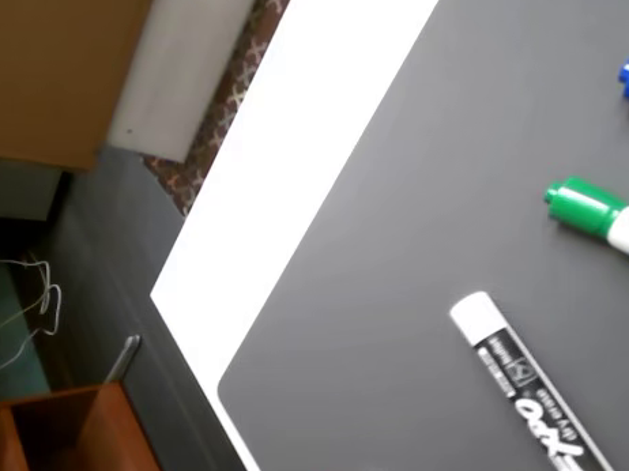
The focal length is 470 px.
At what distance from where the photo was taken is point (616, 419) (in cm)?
17.8

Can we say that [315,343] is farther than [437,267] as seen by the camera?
Yes

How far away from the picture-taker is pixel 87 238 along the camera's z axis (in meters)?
2.311

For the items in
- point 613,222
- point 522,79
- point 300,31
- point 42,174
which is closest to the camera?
point 613,222

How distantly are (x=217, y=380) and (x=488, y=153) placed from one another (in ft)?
0.865

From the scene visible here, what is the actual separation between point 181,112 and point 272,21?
0.166 meters

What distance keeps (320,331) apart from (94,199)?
226.4 cm

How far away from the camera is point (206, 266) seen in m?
0.393

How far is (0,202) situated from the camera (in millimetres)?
2317

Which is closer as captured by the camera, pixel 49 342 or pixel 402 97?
pixel 402 97

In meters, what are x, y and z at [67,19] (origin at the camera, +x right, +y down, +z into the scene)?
(-0.249, -0.217, 0.493)

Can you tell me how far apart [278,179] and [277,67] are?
8.3 cm

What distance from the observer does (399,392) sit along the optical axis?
249mm

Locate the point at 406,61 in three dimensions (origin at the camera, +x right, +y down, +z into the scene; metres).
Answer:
(0.051, -0.097, 0.268)

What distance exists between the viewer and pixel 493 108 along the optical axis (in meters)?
0.228

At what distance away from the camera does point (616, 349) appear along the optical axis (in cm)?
18.1

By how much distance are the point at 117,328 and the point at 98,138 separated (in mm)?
1632

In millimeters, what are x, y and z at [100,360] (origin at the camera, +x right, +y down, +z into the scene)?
(-957, 558, 2122)

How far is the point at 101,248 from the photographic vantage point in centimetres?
219.1

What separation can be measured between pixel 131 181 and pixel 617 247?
6.809 ft

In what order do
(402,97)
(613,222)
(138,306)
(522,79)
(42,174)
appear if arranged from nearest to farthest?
(613,222), (522,79), (402,97), (138,306), (42,174)

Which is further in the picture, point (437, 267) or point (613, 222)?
point (437, 267)

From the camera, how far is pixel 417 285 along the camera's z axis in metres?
0.247
